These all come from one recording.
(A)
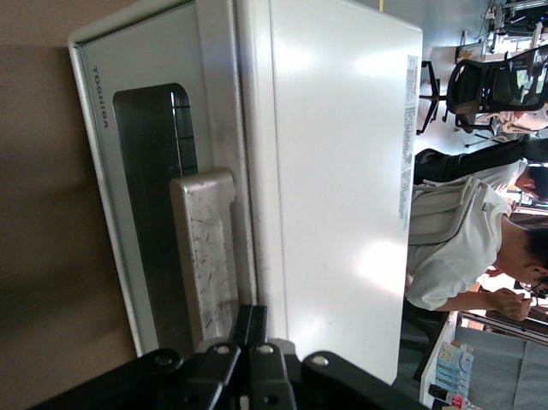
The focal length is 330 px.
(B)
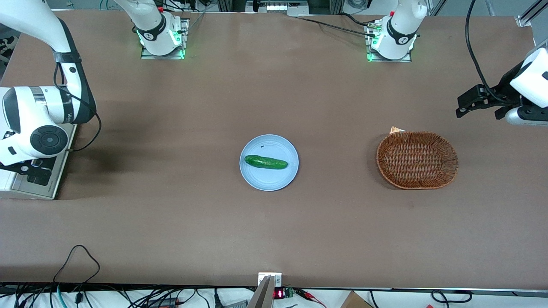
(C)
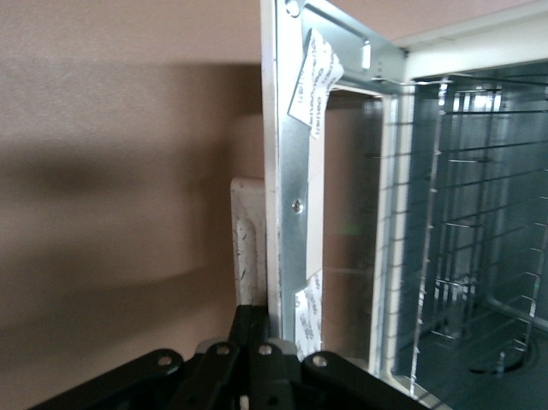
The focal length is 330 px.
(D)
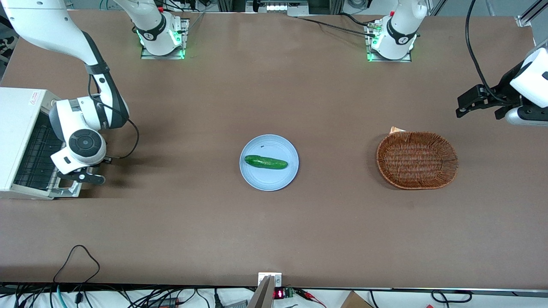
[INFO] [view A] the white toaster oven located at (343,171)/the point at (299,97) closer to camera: point at (299,97)
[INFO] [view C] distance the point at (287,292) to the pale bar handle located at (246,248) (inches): 1
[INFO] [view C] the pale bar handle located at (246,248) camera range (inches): 6
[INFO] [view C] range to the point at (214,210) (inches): 9
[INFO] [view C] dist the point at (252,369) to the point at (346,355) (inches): 11
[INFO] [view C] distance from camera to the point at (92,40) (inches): 7
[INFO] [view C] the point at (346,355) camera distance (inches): 13
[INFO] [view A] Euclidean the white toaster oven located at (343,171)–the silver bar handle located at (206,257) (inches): 4
